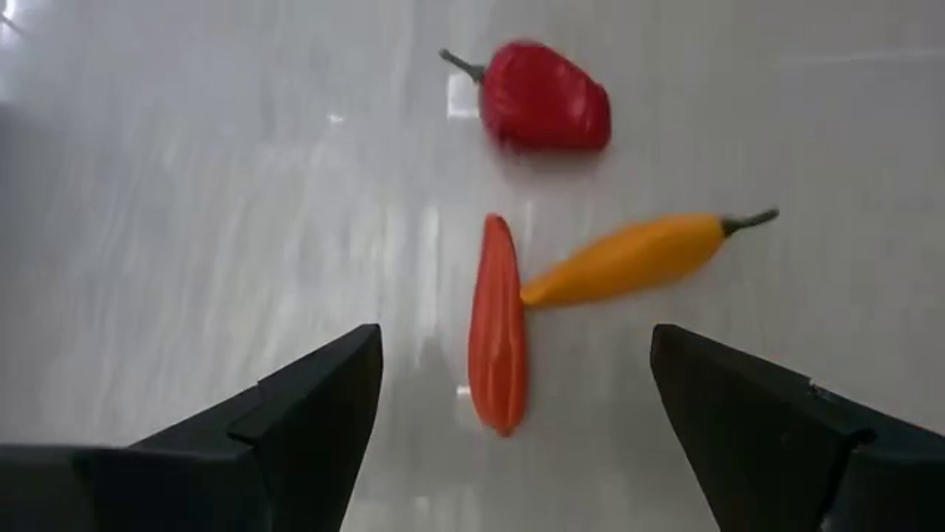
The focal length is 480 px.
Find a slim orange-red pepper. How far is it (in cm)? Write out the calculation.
Location: (498, 328)
Endpoints: (498, 216), (498, 432)
Size in the image = 432 - 216 = 216 px
Real size ≈ 5.9 cm
Depth = focal length * real size / size in the image = 480 * 5.9 / 216 = 13.1 cm
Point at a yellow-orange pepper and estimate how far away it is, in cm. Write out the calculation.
Location: (635, 262)
Endpoints: (524, 285), (734, 233)
Size in the image = sqrt((734 - 524)^2 + (285 - 233)^2) = 216 px
Real size ≈ 5.7 cm
Depth = focal length * real size / size in the image = 480 * 5.7 / 216 = 12.7 cm
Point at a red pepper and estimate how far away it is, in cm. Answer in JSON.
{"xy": [547, 98], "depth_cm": 12.4}
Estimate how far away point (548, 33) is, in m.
0.151
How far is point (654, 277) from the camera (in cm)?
12.5
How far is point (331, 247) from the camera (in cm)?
14.5
